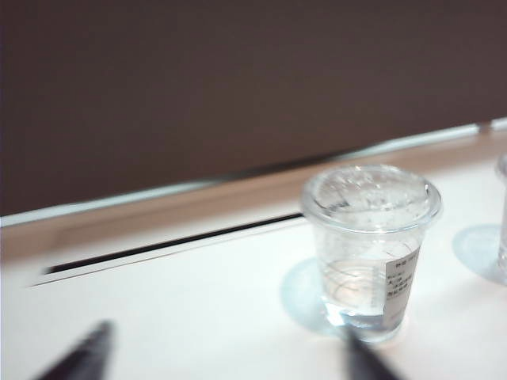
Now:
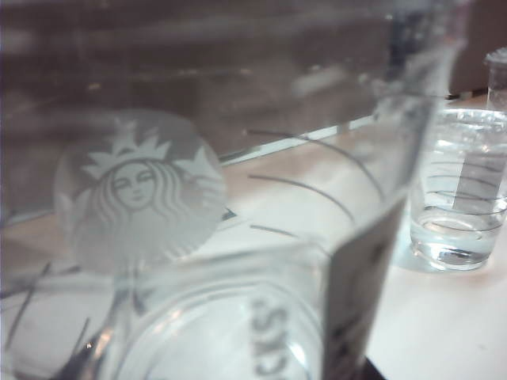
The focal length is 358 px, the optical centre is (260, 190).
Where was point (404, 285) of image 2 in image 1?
[479, 291]
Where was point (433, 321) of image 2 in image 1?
[491, 323]
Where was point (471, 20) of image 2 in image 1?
out of view
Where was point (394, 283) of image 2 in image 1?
[471, 288]
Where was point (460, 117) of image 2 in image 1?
out of view
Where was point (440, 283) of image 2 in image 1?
out of view
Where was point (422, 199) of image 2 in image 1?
out of view
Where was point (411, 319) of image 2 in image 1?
[472, 318]
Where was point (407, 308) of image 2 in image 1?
[473, 309]
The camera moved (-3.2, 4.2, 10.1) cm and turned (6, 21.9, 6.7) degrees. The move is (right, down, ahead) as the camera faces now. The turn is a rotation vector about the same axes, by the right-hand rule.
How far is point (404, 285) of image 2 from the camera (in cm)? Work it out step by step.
Same point in image 1: (479, 291)
Lens distortion: small
With the camera's turn undone = (479, 291) rotated by (-6, -21.9, -6.7) degrees = (335, 299)
Parallax in x = 335 − 404 = -69 px
Pixels from centre = 335 − 260 = 75 px
Depth = (focal length × move right − pixels from centre × move ahead) / parallax = (358 × (-3.2) − 75 × 10.1) / (-69) = (-1145.6 − 757.5) / (-69) = -1903.1 / (-69) = 27.6 cm
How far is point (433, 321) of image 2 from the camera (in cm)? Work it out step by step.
Same point in image 1: (491, 323)
Lens distortion: small
With the camera's turn undone = (491, 323) rotated by (-6, -21.9, -6.7) degrees = (348, 326)
Parallax in x = 348 − 433 = -85 px
Pixels from centre = 348 − 260 = 88 px
Depth = (focal length × move right − pixels from centre × move ahead) / parallax = (358 × (-3.2) − 88 × 10.1) / (-85) = (-1145.6 − 888.8) / (-85) = -2034.4 / (-85) = 23.9 cm
